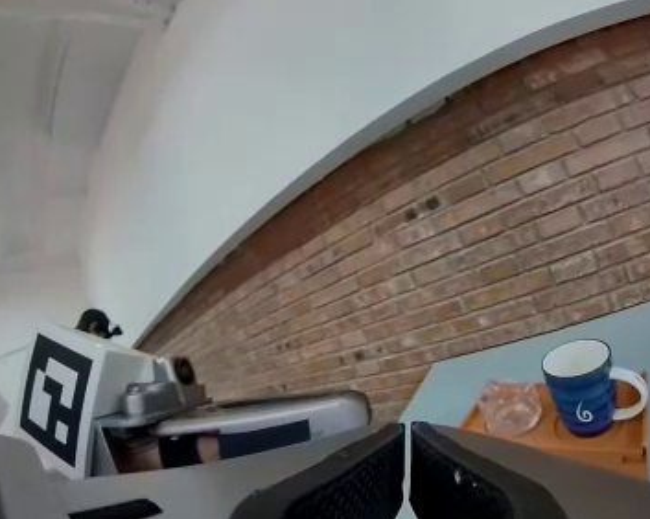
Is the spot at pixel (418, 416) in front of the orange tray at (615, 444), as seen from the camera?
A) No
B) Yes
A)

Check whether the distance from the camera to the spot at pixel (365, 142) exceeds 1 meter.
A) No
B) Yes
A)

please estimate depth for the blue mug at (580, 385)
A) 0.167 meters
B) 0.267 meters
A)

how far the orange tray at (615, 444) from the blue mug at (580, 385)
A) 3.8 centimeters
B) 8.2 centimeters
B)

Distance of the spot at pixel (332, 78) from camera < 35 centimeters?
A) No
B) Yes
A)

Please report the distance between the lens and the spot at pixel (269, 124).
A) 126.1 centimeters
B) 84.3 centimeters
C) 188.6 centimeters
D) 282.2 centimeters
B)

